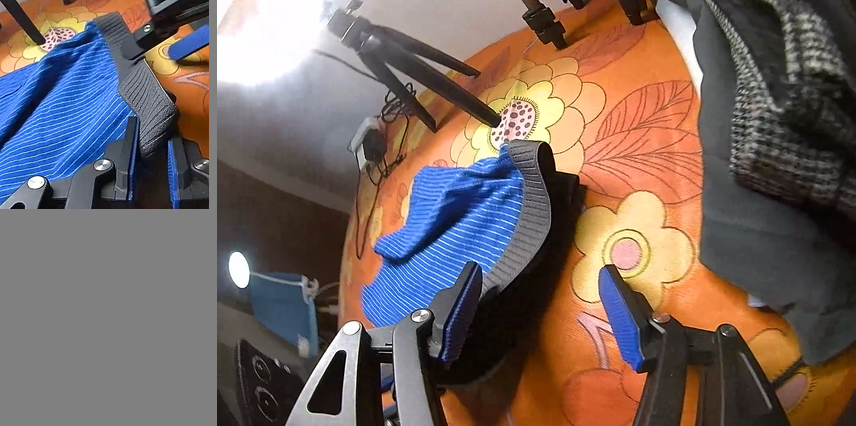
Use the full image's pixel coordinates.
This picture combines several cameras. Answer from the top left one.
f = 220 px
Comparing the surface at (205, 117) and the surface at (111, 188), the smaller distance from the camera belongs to the surface at (111, 188).
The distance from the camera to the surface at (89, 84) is 20.5 centimeters.
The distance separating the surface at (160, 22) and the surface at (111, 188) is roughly 10.1 centimeters.
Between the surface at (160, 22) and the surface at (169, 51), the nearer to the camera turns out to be the surface at (160, 22).
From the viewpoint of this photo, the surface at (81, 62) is 21.4 centimeters away.
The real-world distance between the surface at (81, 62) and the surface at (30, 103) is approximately 6.5 centimeters.
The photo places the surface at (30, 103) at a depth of 19.7 centimeters.
